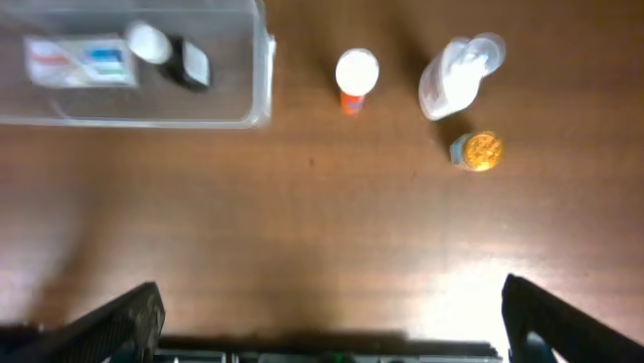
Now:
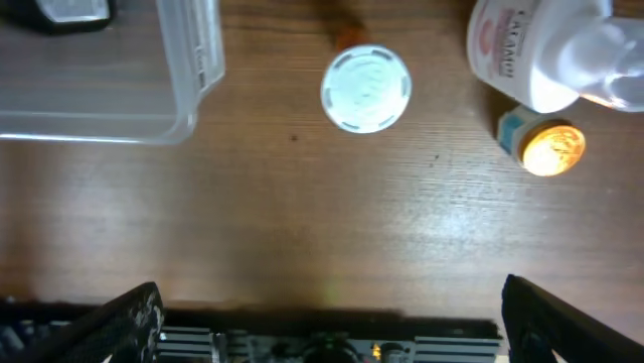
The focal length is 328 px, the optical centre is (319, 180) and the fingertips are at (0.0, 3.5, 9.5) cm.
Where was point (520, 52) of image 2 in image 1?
[437, 71]
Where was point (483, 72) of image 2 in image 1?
[429, 108]
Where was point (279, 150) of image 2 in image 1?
[301, 172]
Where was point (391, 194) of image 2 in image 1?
[383, 207]
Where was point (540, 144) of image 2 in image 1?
[473, 145]
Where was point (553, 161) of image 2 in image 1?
[486, 158]
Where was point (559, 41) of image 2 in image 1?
[452, 59]
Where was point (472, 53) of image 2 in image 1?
[423, 101]
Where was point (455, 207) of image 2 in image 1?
[433, 216]
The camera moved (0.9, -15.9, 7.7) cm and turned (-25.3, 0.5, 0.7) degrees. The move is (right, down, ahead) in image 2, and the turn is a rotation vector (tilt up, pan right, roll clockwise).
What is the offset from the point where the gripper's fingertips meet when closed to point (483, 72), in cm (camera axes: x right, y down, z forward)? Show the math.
Same point in image 1: (429, 108)
Lens distortion: small
Corrected for the turn = (429, 108) rotated by (25.3, -0.5, -0.7) degrees = (449, -75)
Shift in y = -75 − 72 = -147 px
Pixels from centre = -75 − 180 = -255 px
Depth = (focal length × move down − pixels from centre × move ahead) / shift = (328 × (-15.9) − (-255) × 7.7) / (-147) = (-5215.2 − (-1963.5)) / (-147) = -3251.7 / (-147) = 22.1 cm
Right of the camera = (x − centre x) × depth / focal length = (483 − 319) × 22.1 / 328 = 11.1 cm
Down from the camera = (y − centre y) × depth / focal length = (72 − 180) × 22.1 / 328 = -7.3 cm
Offset = (right, down, depth) − fingertips = (11.1, -7.3, 22.1) − (0.0, 3.5, 9.5) = (11.1, -10.8, 12.6) cm
Would the fingertips close on that exact spot? no
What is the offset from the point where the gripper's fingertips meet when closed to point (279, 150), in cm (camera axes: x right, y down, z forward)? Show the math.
Same point in image 1: (301, 172)
Lens distortion: small
Corrected for the turn = (301, 172) rotated by (25.3, -0.5, -0.7) degrees = (295, 15)
Shift in y = 15 − 150 = -135 px
Pixels from centre = 15 − 180 = -165 px
Depth = (focal length × move down − pixels from centre × move ahead) / shift = (328 × (-15.9) − (-165) × 7.7) / (-135) = (-5215.2 − (-1270.5)) / (-135) = -3944.7 / (-135) = 29.2 cm
Right of the camera = (x − centre x) × depth / focal length = (279 − 319) × 29.2 / 328 = -3.6 cm
Down from the camera = (y − centre y) × depth / focal length = (150 − 180) × 29.2 / 328 = -2.7 cm
Offset = (right, down, depth) − fingertips = (-3.6, -2.7, 29.2) − (0.0, 3.5, 9.5) = (-3.6, -6.2, 19.7) cm
Would the fingertips close on that exact spot? no
